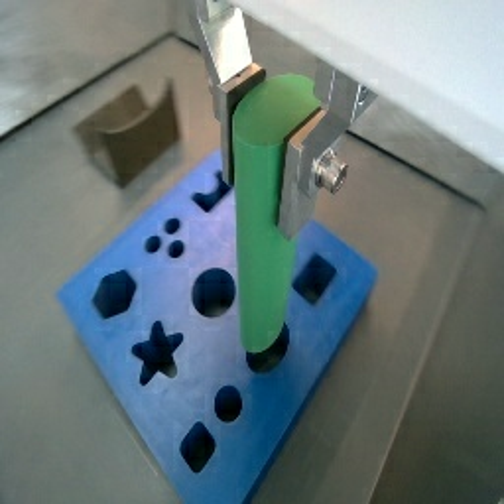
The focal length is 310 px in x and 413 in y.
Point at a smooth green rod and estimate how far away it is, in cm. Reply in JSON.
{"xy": [262, 123], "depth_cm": 12.5}
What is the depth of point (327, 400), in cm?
29.6
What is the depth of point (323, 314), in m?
0.285
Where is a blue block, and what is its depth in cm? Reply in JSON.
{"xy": [132, 308], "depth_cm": 29.4}
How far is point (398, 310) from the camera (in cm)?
34.0
